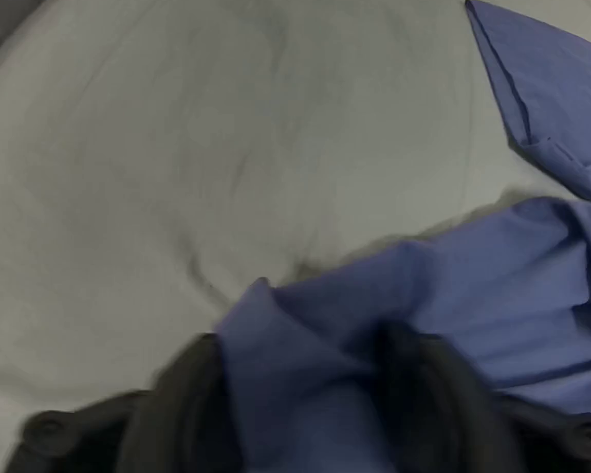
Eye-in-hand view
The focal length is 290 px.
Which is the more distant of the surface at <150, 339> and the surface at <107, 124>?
the surface at <107, 124>
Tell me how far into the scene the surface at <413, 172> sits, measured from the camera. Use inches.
4.6 in
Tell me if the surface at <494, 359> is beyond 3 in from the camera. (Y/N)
Y
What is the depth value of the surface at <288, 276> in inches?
4.4 in
